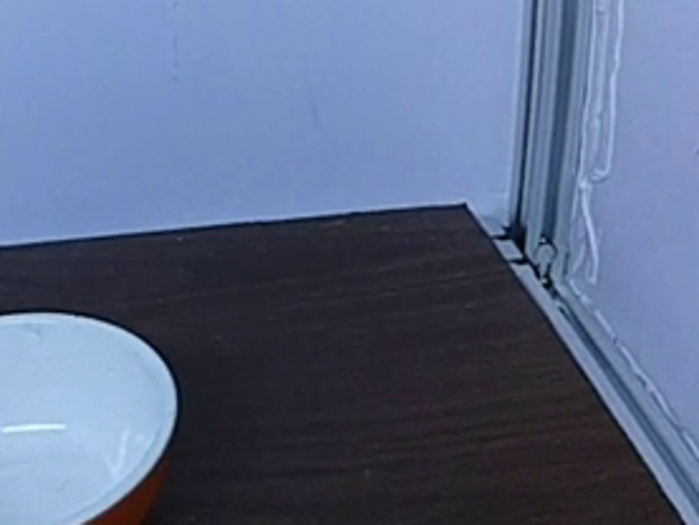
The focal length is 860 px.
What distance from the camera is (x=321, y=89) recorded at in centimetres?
46.8

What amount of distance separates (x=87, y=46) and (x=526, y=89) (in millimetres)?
250

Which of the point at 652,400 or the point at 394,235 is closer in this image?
the point at 652,400

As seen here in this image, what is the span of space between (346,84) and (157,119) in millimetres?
106

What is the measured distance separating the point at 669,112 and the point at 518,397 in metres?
0.160

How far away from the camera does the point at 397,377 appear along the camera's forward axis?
359mm

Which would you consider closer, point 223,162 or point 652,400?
point 652,400

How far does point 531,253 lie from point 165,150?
0.735 feet

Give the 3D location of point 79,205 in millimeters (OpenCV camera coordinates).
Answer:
(-151, -32, 465)

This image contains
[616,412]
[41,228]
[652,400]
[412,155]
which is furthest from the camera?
[412,155]

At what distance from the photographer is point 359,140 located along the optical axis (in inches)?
19.10

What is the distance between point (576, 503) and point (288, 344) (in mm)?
148

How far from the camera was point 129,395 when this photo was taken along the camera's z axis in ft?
0.903

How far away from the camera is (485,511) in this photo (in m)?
0.290

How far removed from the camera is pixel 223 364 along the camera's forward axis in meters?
0.367

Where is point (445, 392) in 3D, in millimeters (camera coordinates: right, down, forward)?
(40, 54, 351)

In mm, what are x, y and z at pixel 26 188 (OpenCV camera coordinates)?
(-180, -42, 455)

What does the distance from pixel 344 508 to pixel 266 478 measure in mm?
32

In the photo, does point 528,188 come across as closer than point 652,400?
No

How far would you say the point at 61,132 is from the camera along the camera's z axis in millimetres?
447

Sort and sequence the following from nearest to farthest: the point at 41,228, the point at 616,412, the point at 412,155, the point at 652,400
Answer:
the point at 616,412
the point at 652,400
the point at 41,228
the point at 412,155

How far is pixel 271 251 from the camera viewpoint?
0.457 m

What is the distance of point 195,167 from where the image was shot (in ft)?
1.545
